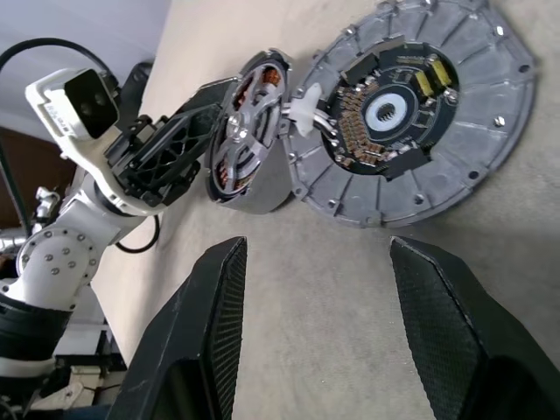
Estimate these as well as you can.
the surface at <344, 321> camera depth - 150 mm
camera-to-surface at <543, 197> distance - 103 mm
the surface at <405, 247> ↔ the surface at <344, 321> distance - 69 mm
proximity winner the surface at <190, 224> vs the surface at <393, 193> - the surface at <393, 193>
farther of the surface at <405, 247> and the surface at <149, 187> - the surface at <149, 187>
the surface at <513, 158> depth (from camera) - 111 mm
